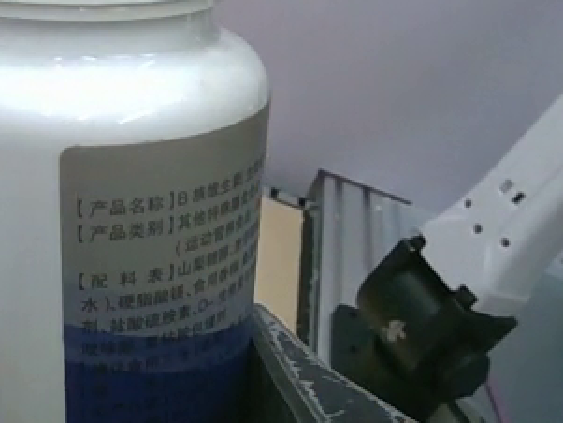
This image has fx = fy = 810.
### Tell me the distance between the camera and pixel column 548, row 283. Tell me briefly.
33.3 in, roughly.

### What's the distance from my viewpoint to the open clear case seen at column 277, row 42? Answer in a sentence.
I'd need a view that shows the open clear case, and this one doesn't.

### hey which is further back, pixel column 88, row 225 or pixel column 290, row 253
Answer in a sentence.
It's pixel column 290, row 253.

